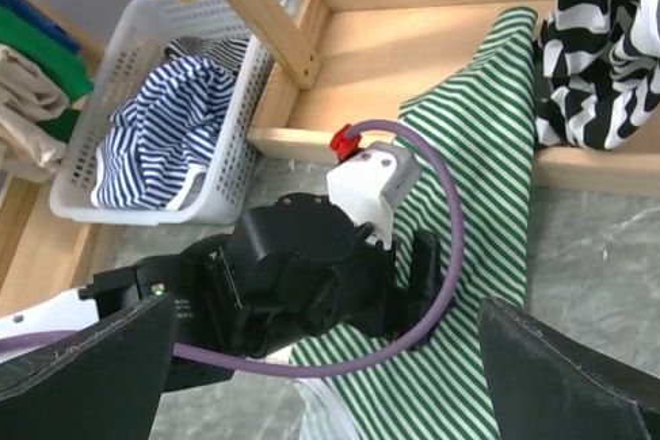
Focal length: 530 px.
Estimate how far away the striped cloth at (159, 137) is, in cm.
58.0
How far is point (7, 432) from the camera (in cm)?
7.7
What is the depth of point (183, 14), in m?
0.747
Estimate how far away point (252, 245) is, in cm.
29.8
